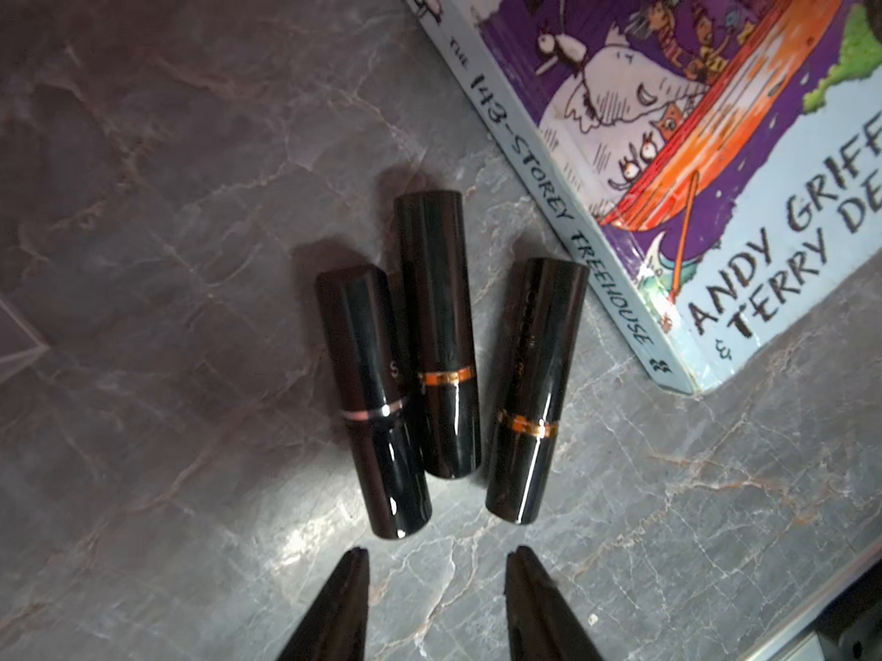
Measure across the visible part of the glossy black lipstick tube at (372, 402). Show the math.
Actual size ≈ 1.8 cm
Edges: (342, 409), (407, 396)
Apparent size = √((407 - 342)² + (409 - 396)²) = 66 px
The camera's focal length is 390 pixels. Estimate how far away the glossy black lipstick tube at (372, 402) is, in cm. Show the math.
Depth = focal length · actual size / apparent size = 390 · 1.8 / 66 = 10.6 cm
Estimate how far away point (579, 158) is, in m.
0.110
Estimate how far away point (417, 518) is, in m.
0.118
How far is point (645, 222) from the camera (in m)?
0.117
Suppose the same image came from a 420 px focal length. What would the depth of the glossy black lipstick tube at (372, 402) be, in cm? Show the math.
Depth = focal length · actual size / apparent size = 420 · 1.8 / 66 = 11.5 cm
